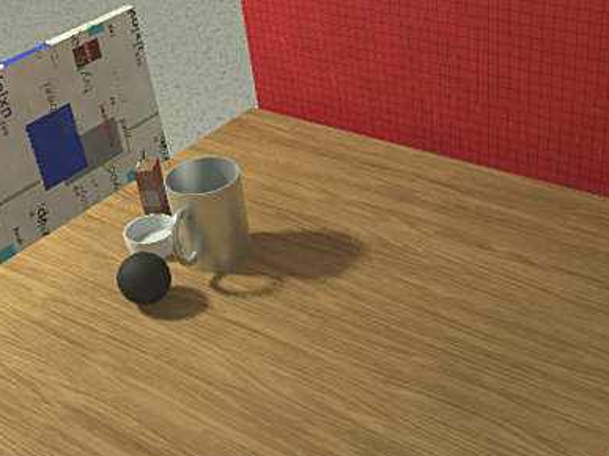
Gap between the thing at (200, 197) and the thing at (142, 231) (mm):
13
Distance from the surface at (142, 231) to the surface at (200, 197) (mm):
186
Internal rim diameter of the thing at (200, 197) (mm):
93
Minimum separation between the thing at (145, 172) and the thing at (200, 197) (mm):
89
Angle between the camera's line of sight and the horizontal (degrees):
33
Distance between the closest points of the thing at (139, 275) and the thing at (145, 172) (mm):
163
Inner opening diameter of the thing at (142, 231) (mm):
68
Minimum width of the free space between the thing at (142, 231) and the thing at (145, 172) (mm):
41
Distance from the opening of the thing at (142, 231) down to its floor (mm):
23
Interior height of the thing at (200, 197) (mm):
116
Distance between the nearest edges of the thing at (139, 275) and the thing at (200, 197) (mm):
13
